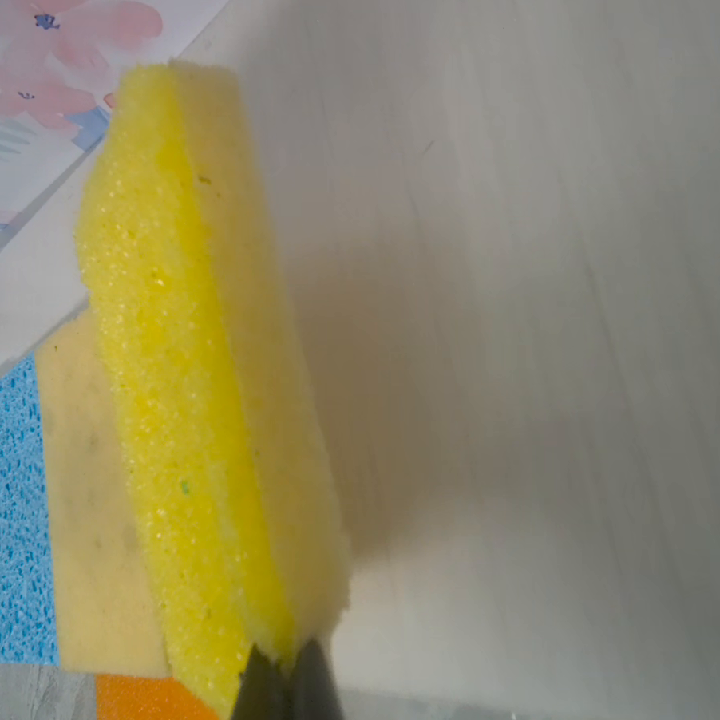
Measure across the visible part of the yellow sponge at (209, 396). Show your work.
True size ≈ 9.9 cm
Opposite edges: (132, 71), (271, 657)
Size in pixels = sqrt((271 - 132)^2 + (657 - 71)^2) = 602 px
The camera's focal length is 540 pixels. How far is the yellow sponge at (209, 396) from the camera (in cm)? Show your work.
Distance from the camera = focal length * true size / size in pixels = 540 * 9.9 / 602 = 8.9 cm
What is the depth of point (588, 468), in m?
0.101
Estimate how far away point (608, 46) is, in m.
0.102
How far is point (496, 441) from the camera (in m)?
0.113
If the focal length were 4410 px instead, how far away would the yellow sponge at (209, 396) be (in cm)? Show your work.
Distance from the camera = focal length * true size / size in pixels = 4410 * 9.9 / 602 = 72.5 cm
